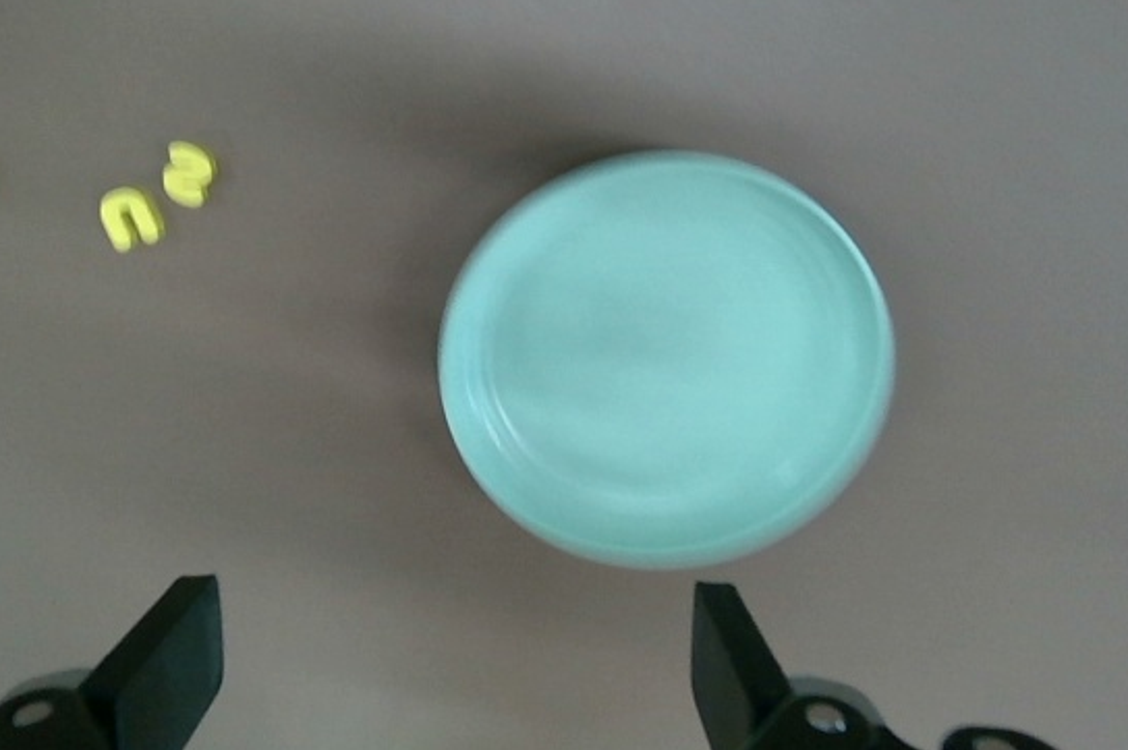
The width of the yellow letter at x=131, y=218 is 2.6 cm.
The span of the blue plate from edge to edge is 19.9 cm.
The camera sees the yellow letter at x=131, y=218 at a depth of 36.8 cm.
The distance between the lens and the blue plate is 37.4 cm.
